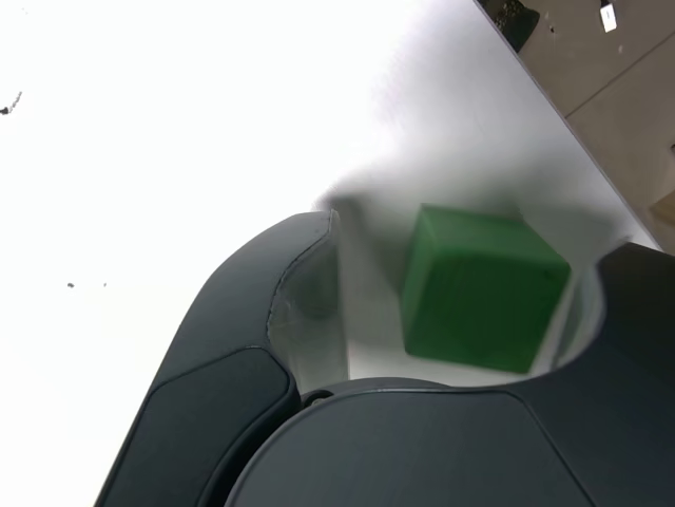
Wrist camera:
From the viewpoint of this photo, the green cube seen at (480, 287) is 5 inches away.
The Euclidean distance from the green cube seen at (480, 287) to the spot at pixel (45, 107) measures 6 inches.
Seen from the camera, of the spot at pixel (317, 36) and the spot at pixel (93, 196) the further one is the spot at pixel (93, 196).
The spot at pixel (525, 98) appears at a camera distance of 5 inches.
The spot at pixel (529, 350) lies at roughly 5 inches from the camera.
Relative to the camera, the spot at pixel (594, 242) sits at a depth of 6 inches.
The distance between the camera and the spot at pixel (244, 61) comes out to 5 inches.
